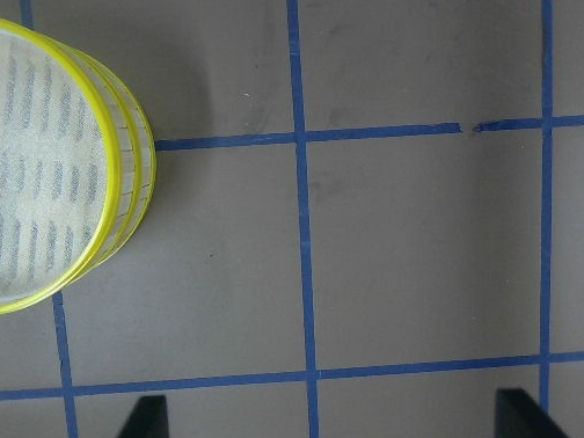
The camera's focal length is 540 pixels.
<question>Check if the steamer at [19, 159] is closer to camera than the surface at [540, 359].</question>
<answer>Yes.</answer>
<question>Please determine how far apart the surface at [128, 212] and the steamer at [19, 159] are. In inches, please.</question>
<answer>3.6 inches.</answer>
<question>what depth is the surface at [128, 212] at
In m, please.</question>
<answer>0.433 metres.</answer>
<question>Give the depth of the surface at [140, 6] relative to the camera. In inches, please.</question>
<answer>18.9 inches.</answer>
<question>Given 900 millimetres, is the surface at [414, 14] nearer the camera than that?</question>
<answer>Yes.</answer>
